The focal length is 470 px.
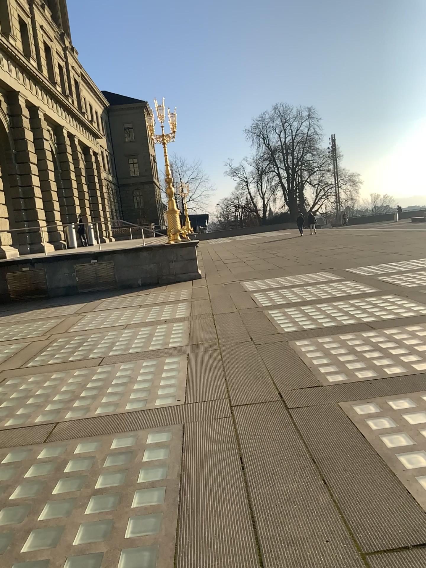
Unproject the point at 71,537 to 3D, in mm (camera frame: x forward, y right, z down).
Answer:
(2467, -738, 1356)

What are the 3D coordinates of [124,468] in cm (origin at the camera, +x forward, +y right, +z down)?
(312, -58, 126)

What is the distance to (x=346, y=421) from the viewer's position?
3391 mm

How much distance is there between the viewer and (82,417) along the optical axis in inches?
158

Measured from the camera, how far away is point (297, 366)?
4.71m

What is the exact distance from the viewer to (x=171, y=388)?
4.53 m

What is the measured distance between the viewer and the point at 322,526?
2316mm

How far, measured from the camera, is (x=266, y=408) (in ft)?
12.5

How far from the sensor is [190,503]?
8.63 feet

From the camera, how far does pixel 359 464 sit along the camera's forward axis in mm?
2814

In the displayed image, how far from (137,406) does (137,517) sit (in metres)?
1.64

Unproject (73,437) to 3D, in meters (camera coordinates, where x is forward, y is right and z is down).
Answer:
(3.62, -1.07, 1.22)

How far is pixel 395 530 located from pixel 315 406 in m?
1.53

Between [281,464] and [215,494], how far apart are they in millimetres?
498

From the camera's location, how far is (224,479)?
283 centimetres
